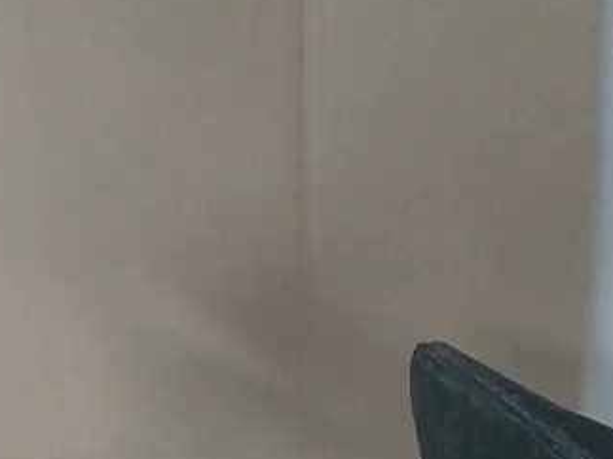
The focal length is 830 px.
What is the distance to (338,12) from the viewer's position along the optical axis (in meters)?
0.197

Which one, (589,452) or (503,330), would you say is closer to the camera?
(589,452)

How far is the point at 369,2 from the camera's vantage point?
0.647 feet

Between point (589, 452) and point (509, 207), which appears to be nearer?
point (589, 452)

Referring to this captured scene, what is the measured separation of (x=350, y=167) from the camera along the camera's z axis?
0.200m

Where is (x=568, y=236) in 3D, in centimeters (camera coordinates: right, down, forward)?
(5.9, 0.2, 20.1)

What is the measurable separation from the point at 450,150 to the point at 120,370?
3.82 inches

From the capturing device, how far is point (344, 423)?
0.206 metres

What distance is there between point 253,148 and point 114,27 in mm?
45

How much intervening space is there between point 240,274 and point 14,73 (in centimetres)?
7.5

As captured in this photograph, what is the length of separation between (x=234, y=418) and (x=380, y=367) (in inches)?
1.52

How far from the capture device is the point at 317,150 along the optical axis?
0.656 ft

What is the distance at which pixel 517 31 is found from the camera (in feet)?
0.647

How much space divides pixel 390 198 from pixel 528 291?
3.9 cm

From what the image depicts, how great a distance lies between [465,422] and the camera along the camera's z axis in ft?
0.409

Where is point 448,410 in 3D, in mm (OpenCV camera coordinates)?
(22, 29, 133)

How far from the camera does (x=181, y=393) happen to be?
206 mm

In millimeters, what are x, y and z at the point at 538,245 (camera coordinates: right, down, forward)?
(53, 4, 201)

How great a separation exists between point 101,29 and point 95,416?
98mm

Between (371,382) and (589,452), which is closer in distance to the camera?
(589,452)

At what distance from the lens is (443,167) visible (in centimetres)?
20.0
